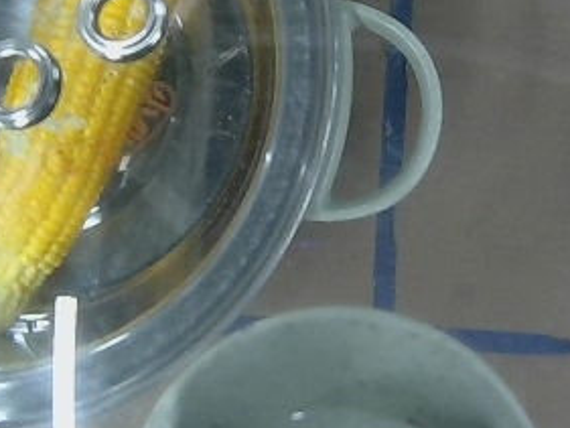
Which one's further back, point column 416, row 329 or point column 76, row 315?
point column 76, row 315
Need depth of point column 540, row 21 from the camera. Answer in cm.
42.3 centimetres
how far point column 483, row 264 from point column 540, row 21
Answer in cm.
11.3 centimetres
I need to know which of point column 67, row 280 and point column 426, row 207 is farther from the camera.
point column 426, row 207
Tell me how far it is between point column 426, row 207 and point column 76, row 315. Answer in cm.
17.5 centimetres
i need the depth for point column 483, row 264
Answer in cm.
43.2 centimetres
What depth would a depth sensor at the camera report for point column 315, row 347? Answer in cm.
15.8 centimetres
